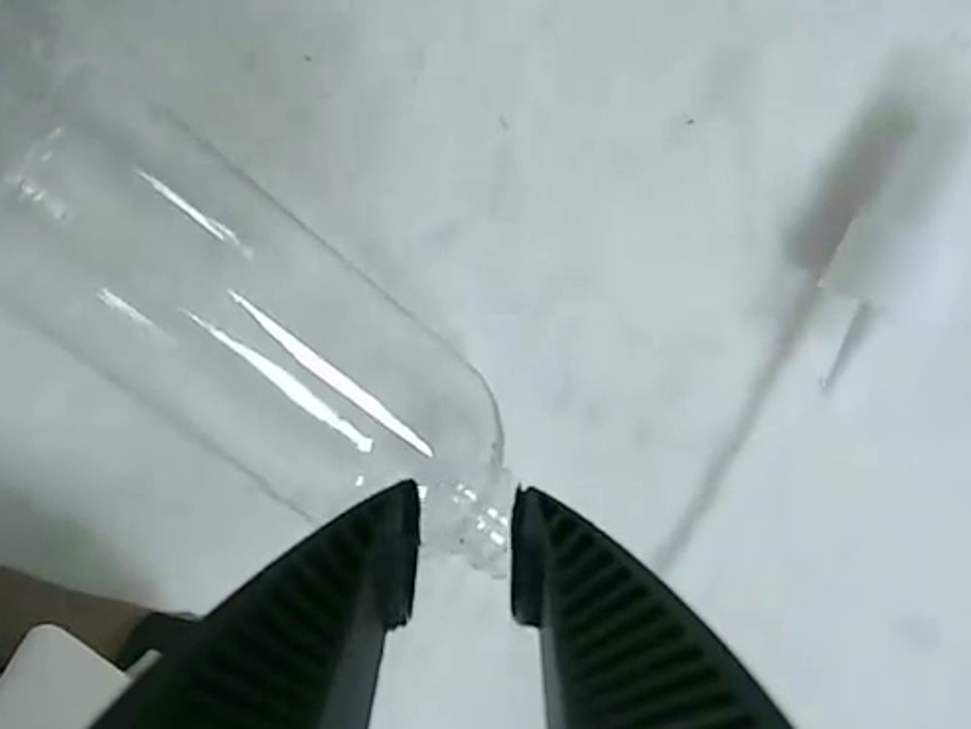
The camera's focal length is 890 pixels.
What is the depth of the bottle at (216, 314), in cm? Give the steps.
Physical size ≈ 5.1 cm
Opposite edges: (142, 399), (299, 221)
Size in the image = sqrt((299 - 142)^2 + (399 - 221)^2) = 237 px
Distance from the camera = focal length * physical size / size in the image = 890 * 5.1 / 237 = 19.2 cm
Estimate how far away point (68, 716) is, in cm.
19.1
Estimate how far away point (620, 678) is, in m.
0.097
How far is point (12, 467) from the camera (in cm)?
19.7
